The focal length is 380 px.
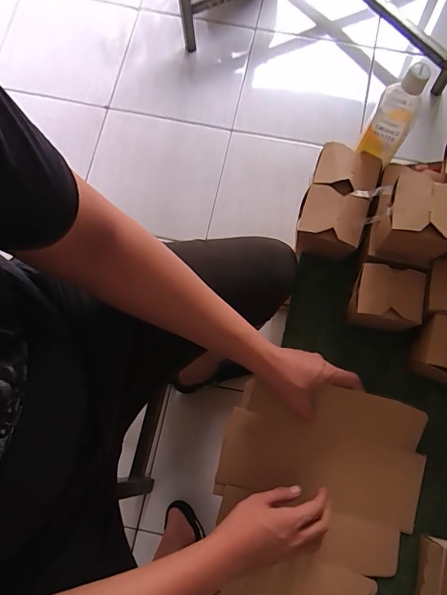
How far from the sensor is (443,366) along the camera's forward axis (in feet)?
1.719

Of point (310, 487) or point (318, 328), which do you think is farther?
point (318, 328)

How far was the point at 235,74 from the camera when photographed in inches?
63.83

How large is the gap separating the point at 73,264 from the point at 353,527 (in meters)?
0.531

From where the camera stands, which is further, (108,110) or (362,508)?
(108,110)

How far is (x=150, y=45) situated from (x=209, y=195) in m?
0.781

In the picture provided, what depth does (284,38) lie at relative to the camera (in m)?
1.537

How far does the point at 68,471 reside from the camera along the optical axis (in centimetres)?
44.2

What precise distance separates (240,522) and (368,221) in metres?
0.451

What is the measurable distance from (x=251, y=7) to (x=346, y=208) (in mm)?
1169

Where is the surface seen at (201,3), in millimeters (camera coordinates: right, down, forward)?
(-56, -869, 1367)

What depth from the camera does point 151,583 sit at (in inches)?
13.77

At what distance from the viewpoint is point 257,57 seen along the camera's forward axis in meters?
1.606

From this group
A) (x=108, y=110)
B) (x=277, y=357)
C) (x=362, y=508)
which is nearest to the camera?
(x=277, y=357)

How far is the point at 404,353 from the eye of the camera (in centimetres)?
61.1

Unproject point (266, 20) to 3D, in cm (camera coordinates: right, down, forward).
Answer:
(15.6, -90.6, 148.6)

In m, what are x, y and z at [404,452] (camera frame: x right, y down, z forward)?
(0.287, 0.251, 0.552)

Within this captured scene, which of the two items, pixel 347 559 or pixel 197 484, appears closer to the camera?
pixel 347 559

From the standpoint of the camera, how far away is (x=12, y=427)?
1.071 ft

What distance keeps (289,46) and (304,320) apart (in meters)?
1.275

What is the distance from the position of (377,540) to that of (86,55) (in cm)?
170.2

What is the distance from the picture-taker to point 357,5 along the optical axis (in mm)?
1491

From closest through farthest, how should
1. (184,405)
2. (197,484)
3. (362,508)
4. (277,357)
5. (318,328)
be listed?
(277,357), (362,508), (318,328), (197,484), (184,405)
